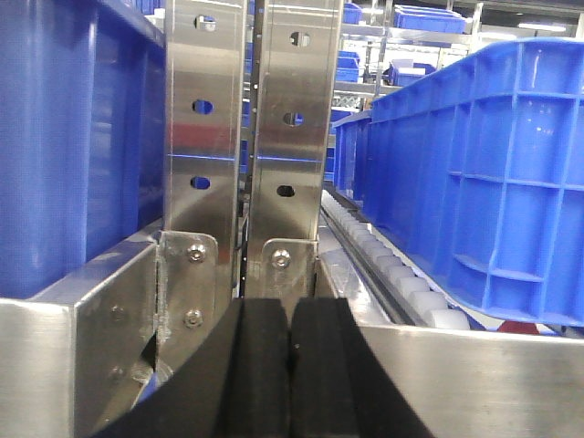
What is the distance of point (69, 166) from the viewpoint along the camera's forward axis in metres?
0.255

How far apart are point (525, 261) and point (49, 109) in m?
0.276

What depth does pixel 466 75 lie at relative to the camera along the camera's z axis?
29.8 cm

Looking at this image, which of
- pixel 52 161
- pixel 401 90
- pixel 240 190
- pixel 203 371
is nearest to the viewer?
pixel 203 371

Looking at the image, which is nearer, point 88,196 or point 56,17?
point 56,17

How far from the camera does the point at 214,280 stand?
293 millimetres

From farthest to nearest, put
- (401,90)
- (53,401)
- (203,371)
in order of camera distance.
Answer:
1. (401,90)
2. (53,401)
3. (203,371)

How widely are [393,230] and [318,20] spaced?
265mm

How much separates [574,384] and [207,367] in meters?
0.199

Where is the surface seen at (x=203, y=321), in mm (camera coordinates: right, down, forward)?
(-51, 80, 298)

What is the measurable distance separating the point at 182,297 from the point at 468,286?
187 millimetres

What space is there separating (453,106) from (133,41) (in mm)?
234

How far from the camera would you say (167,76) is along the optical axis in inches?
9.59

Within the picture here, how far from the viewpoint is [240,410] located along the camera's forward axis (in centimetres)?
7.5

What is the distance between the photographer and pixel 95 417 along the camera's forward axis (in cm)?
21.9

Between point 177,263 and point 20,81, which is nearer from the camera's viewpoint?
point 20,81

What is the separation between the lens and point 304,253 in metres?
0.317

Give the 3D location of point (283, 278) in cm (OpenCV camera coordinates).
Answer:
(0.2, 5.4, 31.0)

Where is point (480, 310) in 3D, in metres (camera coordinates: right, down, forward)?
(0.124, 0.069, 0.283)

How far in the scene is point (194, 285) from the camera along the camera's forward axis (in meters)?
0.299

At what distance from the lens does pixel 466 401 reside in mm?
210

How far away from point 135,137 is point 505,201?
0.261 meters

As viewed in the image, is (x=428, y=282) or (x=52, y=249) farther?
(x=428, y=282)
